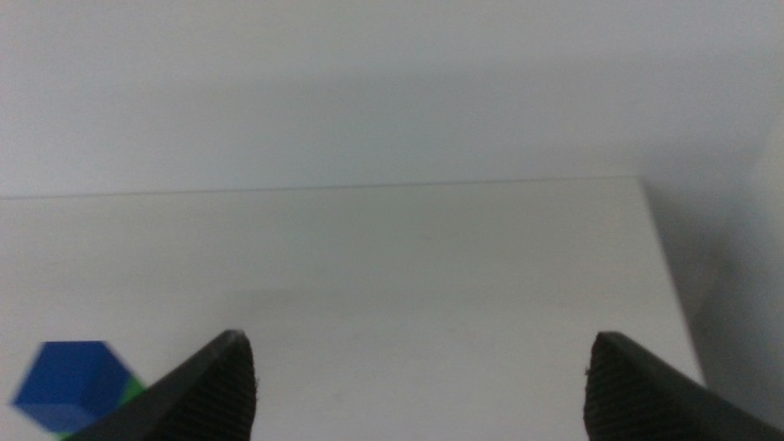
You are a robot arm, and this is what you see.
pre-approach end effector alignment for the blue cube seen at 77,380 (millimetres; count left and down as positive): (+238, +179)
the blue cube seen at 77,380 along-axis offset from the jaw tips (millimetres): 242
